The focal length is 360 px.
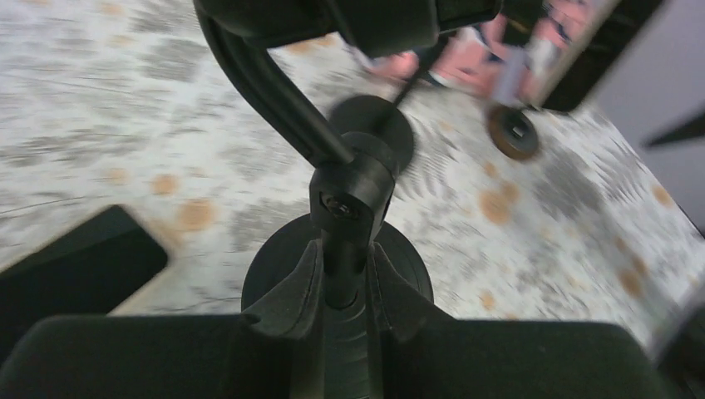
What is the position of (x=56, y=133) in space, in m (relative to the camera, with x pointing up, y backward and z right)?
(0.059, -0.297, -0.250)

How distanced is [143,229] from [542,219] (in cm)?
44.8

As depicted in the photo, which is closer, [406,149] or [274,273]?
[274,273]

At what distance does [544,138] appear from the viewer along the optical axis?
21.10 inches

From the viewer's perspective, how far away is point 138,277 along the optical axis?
10.33 inches

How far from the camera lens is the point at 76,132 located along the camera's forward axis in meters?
0.302

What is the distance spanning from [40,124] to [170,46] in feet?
0.470

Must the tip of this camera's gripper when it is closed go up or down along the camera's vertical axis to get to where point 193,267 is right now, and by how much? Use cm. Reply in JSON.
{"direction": "down", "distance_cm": 3.4}

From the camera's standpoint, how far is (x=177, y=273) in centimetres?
28.5

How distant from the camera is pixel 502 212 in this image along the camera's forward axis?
43.9cm

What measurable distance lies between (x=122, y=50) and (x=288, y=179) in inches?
8.23

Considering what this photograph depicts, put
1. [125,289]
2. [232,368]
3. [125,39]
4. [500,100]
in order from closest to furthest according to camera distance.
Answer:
[232,368] < [125,289] < [125,39] < [500,100]

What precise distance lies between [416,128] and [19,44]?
401 millimetres

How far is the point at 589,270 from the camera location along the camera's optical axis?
45.0 cm

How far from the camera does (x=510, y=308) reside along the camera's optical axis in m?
0.384

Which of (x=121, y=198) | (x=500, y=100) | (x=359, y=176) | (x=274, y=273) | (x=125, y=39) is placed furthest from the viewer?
(x=500, y=100)

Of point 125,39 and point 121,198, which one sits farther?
point 125,39

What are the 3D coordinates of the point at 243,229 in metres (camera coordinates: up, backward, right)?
(-0.024, -0.318, -0.099)

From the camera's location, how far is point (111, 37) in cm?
35.2

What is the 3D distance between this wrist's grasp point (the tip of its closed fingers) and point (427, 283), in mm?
95

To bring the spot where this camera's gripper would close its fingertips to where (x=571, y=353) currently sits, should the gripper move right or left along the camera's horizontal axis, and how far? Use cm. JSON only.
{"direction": "right", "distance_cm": 2.2}

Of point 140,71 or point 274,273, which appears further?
point 140,71

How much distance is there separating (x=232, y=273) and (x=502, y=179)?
0.350 meters

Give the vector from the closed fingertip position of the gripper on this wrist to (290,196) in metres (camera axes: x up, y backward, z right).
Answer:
(0.025, -0.199, -0.060)

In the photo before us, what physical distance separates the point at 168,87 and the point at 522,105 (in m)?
0.478

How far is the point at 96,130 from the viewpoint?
30.9 cm

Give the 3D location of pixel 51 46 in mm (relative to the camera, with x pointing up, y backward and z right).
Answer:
(144, -326, -279)
